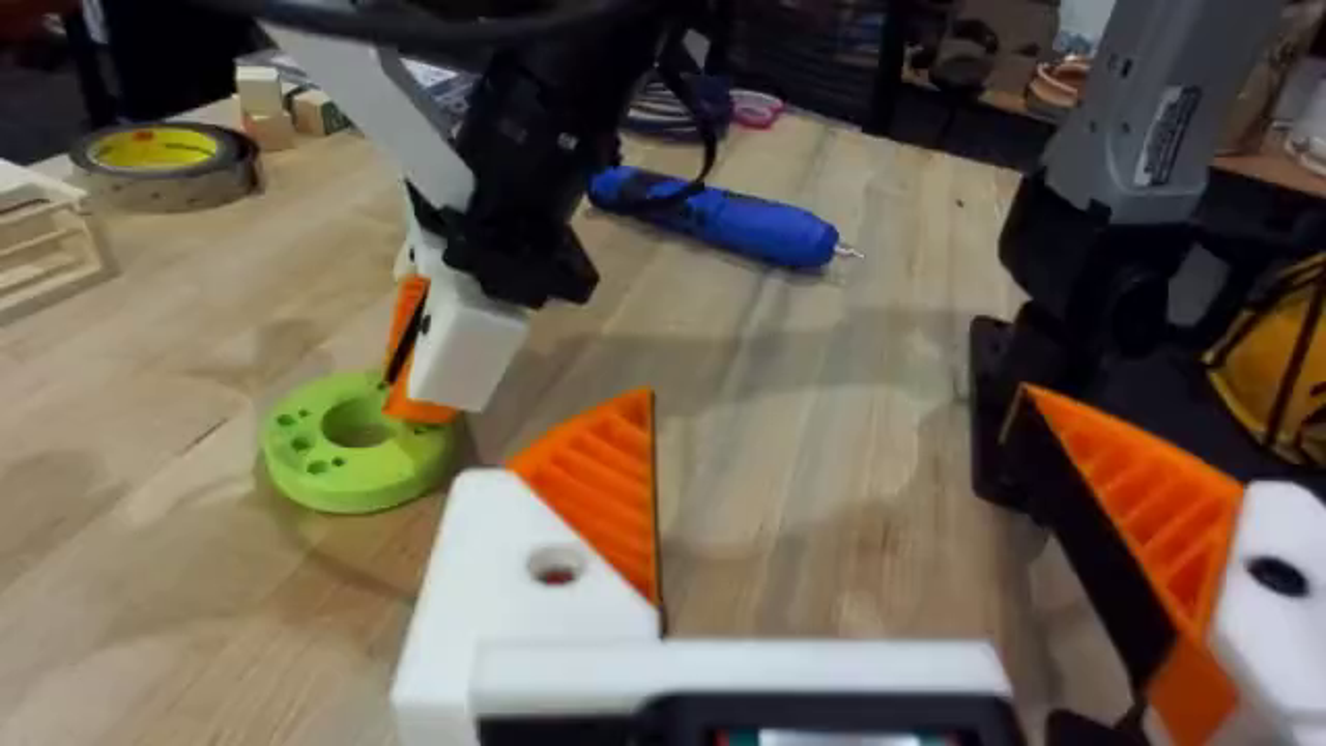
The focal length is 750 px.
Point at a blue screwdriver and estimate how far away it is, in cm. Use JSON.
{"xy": [715, 216], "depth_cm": 58.6}
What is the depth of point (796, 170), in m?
0.77
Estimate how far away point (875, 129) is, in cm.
155.2
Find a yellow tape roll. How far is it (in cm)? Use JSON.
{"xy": [156, 154], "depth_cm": 57.2}
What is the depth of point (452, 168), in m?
0.28
